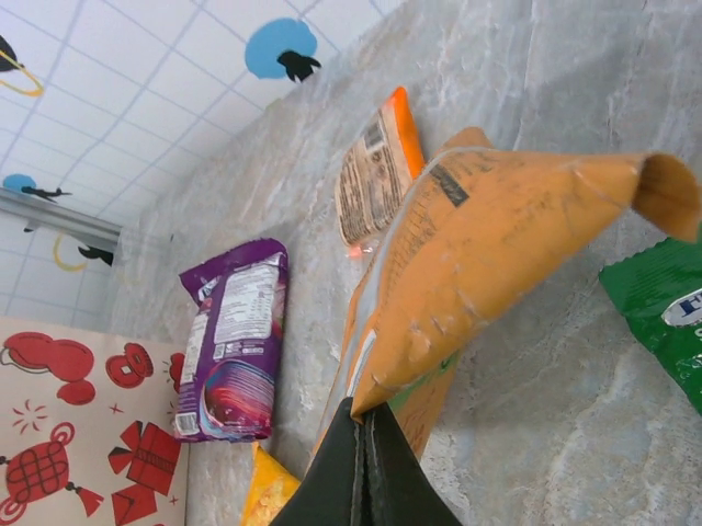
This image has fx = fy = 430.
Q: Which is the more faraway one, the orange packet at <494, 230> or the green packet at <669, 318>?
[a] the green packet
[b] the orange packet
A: a
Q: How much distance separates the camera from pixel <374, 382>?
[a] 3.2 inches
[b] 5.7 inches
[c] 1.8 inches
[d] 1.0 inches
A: a
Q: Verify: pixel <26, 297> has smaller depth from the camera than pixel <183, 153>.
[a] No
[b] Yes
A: a
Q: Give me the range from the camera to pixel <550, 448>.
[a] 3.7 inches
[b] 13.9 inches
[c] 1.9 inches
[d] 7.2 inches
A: d
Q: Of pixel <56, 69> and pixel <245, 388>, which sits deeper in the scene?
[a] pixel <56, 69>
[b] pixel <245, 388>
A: a
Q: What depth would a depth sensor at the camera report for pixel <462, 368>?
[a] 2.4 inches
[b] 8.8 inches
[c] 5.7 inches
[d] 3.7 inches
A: b
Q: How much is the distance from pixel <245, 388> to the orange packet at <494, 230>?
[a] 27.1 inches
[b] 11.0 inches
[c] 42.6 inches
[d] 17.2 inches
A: b
